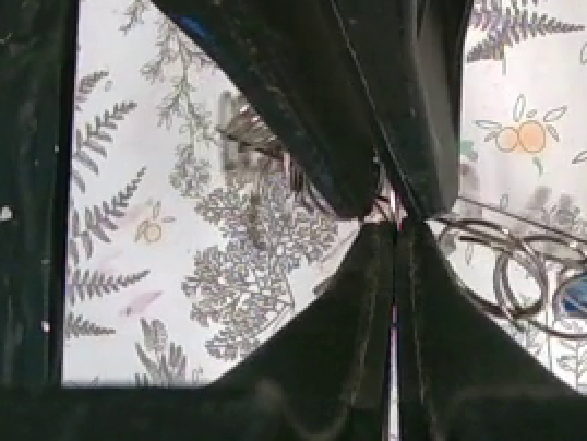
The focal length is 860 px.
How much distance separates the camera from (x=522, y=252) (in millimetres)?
333

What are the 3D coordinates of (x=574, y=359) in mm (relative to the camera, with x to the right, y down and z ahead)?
(108, 53, 326)

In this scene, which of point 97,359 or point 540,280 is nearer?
point 540,280

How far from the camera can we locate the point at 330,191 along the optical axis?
0.460 ft

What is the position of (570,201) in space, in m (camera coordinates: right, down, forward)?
(0.109, -0.007, 0.329)

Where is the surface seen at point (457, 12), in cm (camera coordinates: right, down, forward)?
(2.7, -3.5, 13.9)

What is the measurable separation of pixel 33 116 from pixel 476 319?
1.079ft

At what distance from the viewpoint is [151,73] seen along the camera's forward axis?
37.7cm

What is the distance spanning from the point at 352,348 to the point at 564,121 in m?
0.267

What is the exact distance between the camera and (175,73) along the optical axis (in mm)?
374

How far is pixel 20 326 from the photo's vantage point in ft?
1.265

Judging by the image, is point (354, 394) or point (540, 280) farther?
point (540, 280)

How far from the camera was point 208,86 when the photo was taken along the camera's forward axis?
14.58 inches

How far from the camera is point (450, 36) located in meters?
0.137

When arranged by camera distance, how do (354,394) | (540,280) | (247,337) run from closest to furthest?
1. (354,394)
2. (540,280)
3. (247,337)

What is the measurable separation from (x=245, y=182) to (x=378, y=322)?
0.269 m

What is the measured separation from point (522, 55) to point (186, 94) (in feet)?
0.470

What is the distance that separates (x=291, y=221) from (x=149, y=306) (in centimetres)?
6.9

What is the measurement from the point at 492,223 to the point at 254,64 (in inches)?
9.22

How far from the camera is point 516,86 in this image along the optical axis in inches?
13.27

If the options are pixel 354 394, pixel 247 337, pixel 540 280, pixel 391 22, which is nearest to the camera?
pixel 354 394

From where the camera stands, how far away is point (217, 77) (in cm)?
37.0

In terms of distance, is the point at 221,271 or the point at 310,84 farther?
the point at 221,271
